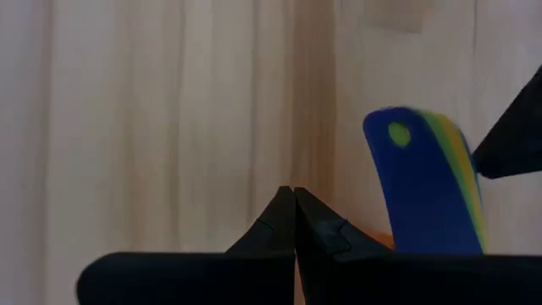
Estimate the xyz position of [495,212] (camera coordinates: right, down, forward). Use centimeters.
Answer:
(17.2, 4.4, 20.9)

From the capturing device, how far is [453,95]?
0.634ft

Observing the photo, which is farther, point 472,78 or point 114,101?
point 472,78

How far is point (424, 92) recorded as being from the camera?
0.18 metres

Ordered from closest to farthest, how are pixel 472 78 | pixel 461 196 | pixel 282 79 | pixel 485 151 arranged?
pixel 461 196
pixel 485 151
pixel 282 79
pixel 472 78

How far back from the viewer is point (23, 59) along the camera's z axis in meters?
0.12

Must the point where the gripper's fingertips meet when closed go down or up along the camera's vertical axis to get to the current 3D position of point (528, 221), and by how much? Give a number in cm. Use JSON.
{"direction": "down", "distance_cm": 3.5}

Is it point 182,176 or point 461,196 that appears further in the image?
point 182,176

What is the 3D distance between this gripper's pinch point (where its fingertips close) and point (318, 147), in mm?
59

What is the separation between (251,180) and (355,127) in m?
0.07

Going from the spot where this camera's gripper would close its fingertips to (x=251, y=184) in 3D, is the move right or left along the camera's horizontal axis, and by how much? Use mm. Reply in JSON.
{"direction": "left", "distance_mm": 22}

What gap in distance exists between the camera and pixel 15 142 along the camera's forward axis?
0.12 metres

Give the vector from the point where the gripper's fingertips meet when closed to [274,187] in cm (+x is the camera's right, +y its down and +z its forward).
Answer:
(-0.9, -0.1, 4.4)

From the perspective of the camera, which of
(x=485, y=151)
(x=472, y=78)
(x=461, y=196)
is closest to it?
(x=461, y=196)

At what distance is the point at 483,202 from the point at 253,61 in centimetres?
19.9

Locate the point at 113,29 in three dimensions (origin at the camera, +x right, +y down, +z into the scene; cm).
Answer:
(-7.5, -5.9, 12.8)

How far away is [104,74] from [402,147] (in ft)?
0.43

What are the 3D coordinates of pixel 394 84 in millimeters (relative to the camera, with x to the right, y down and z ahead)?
(79, -46, 177)

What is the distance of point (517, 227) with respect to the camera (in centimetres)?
21.7

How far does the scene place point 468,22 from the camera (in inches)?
7.74

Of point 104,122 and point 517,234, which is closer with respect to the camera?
point 104,122

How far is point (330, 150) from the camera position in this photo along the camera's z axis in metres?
0.16

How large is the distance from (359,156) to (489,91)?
0.411ft

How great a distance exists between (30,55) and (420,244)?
0.17 metres

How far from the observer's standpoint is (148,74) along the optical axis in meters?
0.13

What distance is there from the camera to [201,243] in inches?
5.58

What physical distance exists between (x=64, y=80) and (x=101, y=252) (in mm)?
81
